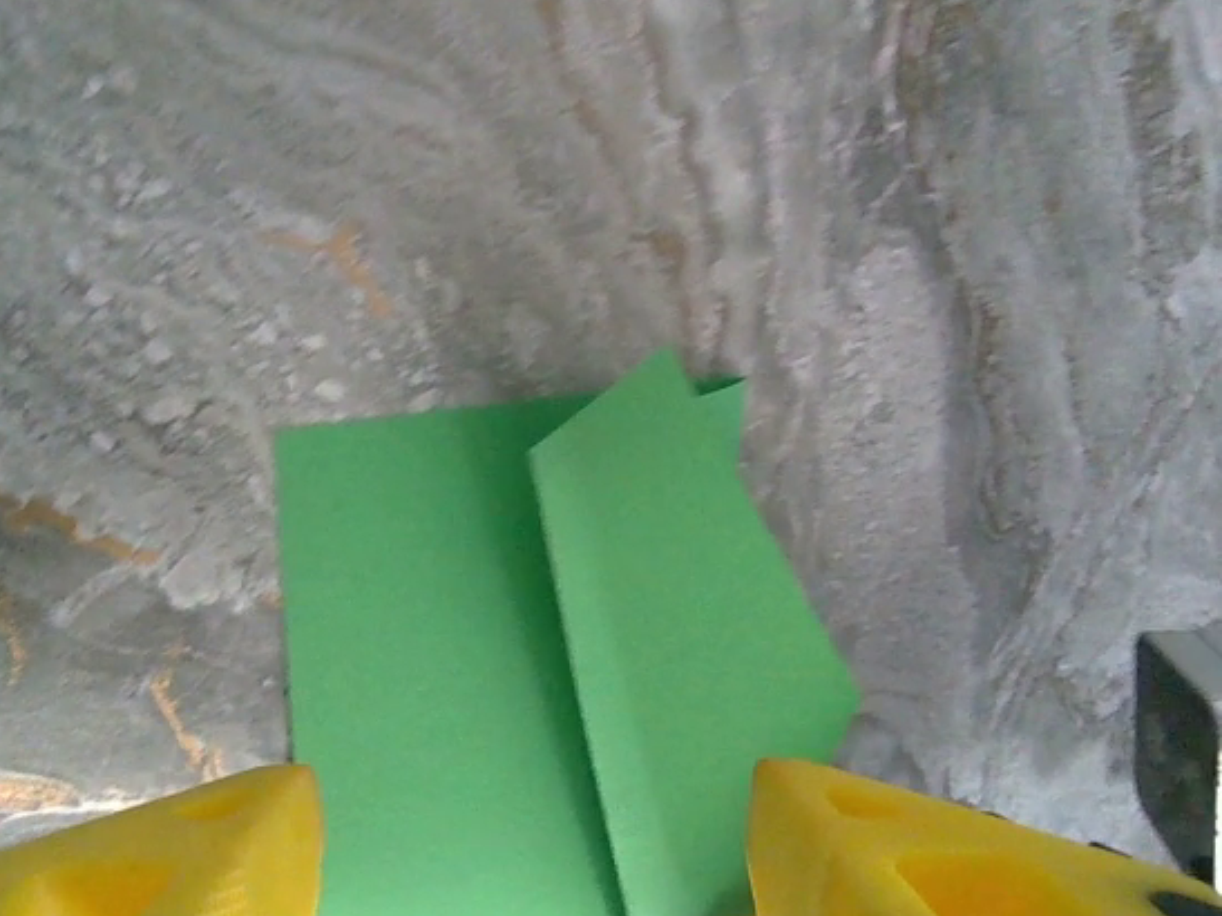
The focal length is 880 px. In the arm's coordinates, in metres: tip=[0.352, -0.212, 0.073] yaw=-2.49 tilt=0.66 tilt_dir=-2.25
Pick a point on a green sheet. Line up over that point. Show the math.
Green sheet: pixel (474, 883)
Where the gripper would land: (312, 621)
Offset right in the picture ≈ 0.030 m
Offset up in the picture ≈ -0.067 m
Picture right, in the arm's axes = (cos(yaw), sin(yaw)) = (cos(-2.49), sin(-2.49)) = (-0.795, -0.606)
Picture up, in the arm's axes = (-sin(yaw), cos(yaw)) = (0.606, -0.795)
Move = offset right × picture right + offset up × picture up = 0.030 × (-0.795, -0.606) + (-0.067) × (0.606, -0.795) = (-0.064, 0.035) m
Target = tip + move = (0.352, -0.212) + (-0.064, 0.035) = (0.288, -0.177) m
Length of the move = √((-0.064)² + 0.035²) = 0.073 m
Lined up before moving (within 0.02 m)? 0.073 ≥ 0.02, so no
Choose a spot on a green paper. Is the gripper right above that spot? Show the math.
Green paper: pixel (709, 671)
Where the gripper would land: (312, 621)
Offset right in the picture ≈ 0.089 m
Offset up in the picture ≈ -0.037 m
Picture right, in the arm's axes = (cos(yaw), sin(yaw)) = (cos(-2.49), sin(-2.49)) = (-0.795, -0.606)
Picture up, in the arm's axes = (-sin(yaw), cos(yaw)) = (0.606, -0.795)
Move = offset right × picture right + offset up × picture up = 0.089 × (-0.795, -0.606) + (-0.037) × (0.606, -0.795) = (-0.093, -0.025) m
Target = tip + move = (0.352, -0.212) + (-0.093, -0.025) = (0.259, -0.237) m
Length of the move = √((-0.093)² + (-0.025)²) = 0.096 m
Lined up (within 0.02 m)? 0.096 ≥ 0.02, so no
